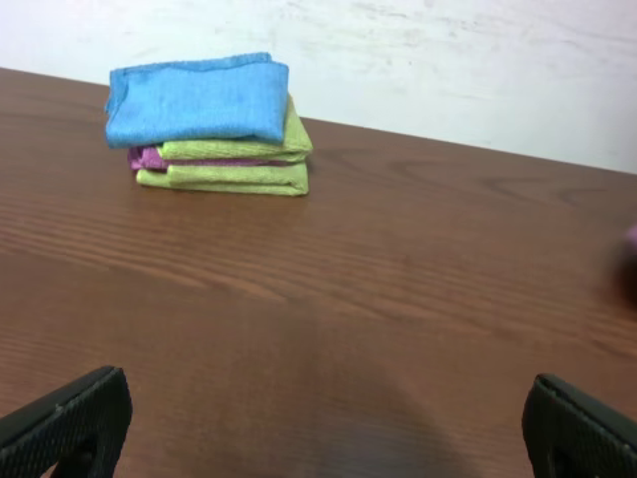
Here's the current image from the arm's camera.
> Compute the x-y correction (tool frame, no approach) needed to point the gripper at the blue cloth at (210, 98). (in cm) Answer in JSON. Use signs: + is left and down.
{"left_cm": 10.8, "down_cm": -1.3}
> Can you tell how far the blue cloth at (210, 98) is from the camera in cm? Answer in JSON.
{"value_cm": 40.8}
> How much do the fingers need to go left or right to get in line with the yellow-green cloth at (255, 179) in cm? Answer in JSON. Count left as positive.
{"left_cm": 6.8}
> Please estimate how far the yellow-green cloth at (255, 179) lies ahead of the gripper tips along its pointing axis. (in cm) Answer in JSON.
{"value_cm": 34.0}
